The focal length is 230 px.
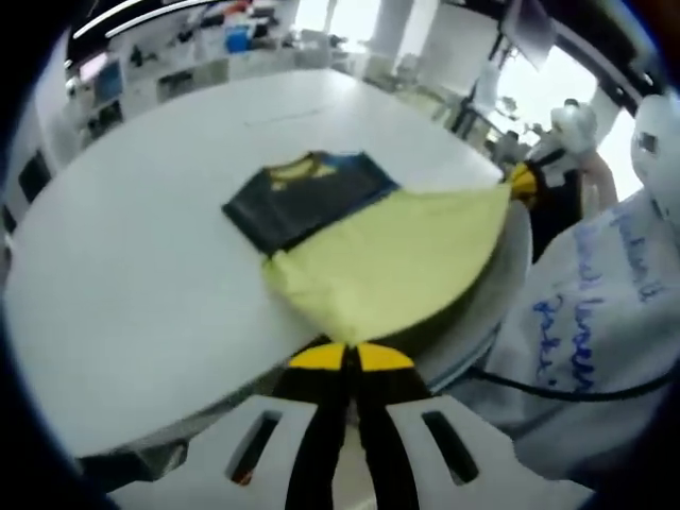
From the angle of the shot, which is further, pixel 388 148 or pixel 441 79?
pixel 441 79

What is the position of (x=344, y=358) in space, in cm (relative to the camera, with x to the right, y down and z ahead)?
(-0.2, 5.1, 9.8)

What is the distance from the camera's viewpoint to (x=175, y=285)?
0.269 metres

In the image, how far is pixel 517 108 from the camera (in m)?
2.096

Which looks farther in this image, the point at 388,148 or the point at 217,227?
the point at 388,148

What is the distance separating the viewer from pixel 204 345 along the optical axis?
0.237m

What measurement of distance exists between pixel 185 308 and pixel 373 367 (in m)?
0.299

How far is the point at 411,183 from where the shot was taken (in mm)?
510

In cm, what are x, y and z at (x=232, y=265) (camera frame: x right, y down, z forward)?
(-17.7, 2.3, 31.1)

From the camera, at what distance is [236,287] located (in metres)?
0.294

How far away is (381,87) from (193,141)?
3.736 m

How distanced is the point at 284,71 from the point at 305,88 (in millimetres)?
1783

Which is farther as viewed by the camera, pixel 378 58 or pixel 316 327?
pixel 378 58

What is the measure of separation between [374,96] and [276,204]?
835mm

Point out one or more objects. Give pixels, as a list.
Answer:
- yellow garment (393, 255)

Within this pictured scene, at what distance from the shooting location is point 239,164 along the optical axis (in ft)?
1.443

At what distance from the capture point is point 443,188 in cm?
53.1

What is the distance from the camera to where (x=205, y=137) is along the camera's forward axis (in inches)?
18.99
